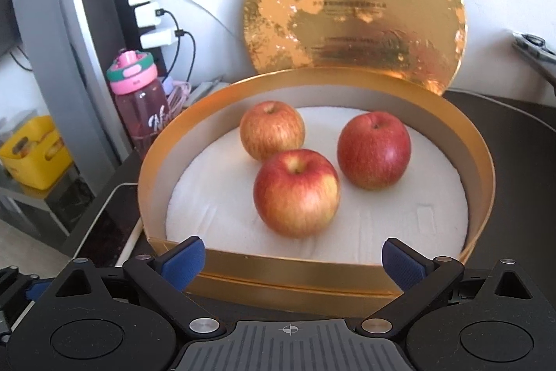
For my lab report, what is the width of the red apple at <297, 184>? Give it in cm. 7.5
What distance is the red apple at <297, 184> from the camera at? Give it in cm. 23.7
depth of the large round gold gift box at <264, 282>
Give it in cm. 20.5
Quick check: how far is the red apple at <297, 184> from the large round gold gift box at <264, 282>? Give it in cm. 8.2
